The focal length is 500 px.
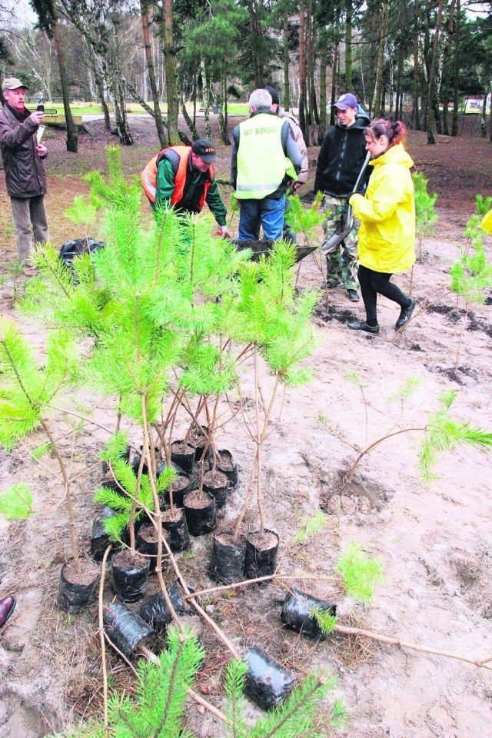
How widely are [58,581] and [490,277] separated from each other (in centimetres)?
390

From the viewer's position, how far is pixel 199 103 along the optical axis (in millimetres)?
35969

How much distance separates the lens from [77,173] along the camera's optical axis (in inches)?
523

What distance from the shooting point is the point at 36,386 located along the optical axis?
1.30m

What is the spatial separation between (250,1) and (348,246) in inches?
678

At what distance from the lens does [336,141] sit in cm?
478

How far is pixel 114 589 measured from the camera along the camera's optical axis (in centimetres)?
201

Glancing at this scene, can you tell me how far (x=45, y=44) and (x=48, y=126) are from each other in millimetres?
19352

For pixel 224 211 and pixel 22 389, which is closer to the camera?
pixel 22 389

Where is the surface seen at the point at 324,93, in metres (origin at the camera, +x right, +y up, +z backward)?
(2.46, 8.70, -15.79)

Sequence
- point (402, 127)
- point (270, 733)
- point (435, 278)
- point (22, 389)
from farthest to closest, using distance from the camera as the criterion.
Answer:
point (435, 278) → point (402, 127) → point (22, 389) → point (270, 733)

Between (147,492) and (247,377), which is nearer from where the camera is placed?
(147,492)

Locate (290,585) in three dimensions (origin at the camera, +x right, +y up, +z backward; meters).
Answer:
(0.19, -0.92, -2.12)

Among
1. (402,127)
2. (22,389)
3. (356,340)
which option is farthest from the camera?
(356,340)

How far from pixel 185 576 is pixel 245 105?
165 ft

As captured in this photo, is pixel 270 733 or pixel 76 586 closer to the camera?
pixel 270 733

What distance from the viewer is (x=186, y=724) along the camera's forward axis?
1.62 metres

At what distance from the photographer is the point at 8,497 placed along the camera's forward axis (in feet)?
5.98

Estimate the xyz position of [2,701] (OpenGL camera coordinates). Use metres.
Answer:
(-0.82, -1.12, -1.68)

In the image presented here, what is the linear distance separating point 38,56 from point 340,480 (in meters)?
38.3

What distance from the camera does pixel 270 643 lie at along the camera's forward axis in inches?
74.3

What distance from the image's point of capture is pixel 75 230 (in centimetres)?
765

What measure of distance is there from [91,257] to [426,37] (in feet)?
77.7
